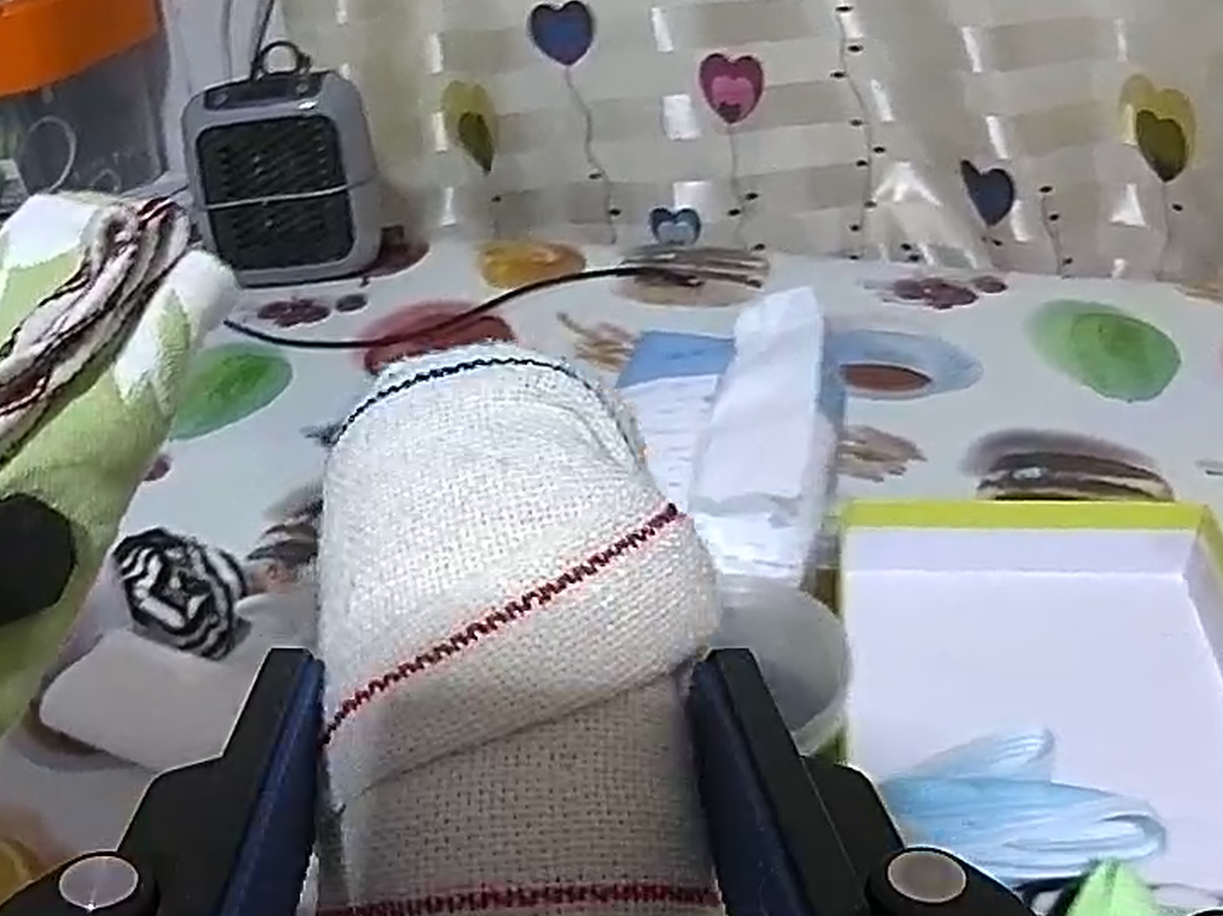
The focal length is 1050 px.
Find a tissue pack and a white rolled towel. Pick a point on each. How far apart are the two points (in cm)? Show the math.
Tissue pack: pixel (765, 398), depth ~ 34.7 cm
White rolled towel: pixel (507, 635), depth ~ 10.7 cm
Difference in the image plane ~ 9.3 cm
Depth difference = 34.7 - 10.7 = 24.0 cm
Distance = sqrt(difference in the image plane**2 + depth difference**2) = sqrt(9.3**2 + 24.0**2) = 25.7 cm
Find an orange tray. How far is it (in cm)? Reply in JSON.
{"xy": [9, 36], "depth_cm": 72.7}
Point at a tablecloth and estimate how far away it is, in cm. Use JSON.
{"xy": [1099, 365], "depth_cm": 48.2}
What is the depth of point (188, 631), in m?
0.375
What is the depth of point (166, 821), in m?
0.087
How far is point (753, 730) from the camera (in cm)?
9.9
